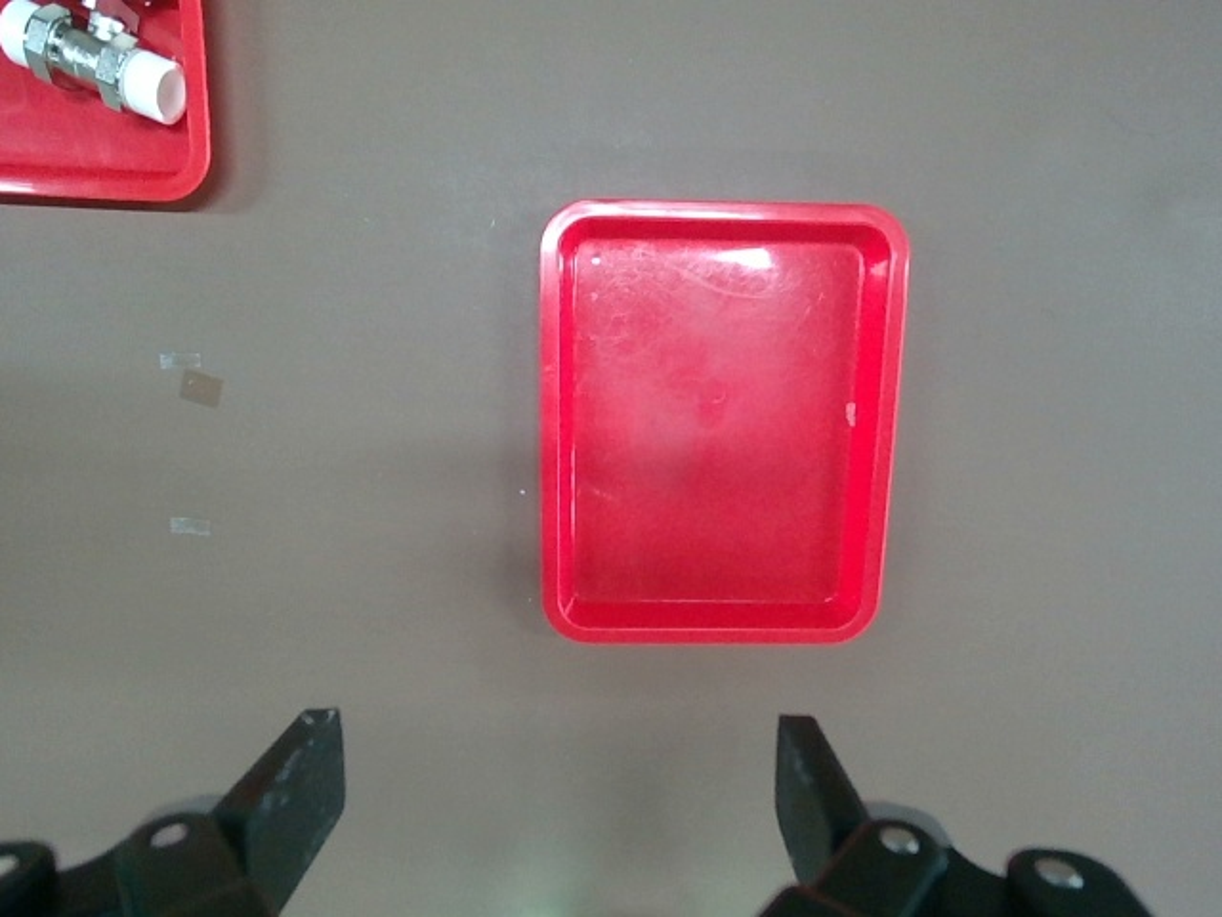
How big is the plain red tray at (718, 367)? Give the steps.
Physical span ≈ 33.0 cm
Opposite edges: (724, 203), (724, 640)
Span in the image = 640 − 203 = 437 px
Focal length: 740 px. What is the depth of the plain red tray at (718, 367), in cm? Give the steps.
Distance from the camera = focal length × physical span / span in the image = 740 × 33.0 / 437 = 55.9 cm
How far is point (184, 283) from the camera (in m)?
0.55
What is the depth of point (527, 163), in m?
0.54
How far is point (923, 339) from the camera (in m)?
0.56
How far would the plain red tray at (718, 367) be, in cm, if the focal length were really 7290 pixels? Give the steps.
Distance from the camera = focal length × physical span / span in the image = 7290 × 33.0 / 437 = 550.5 cm
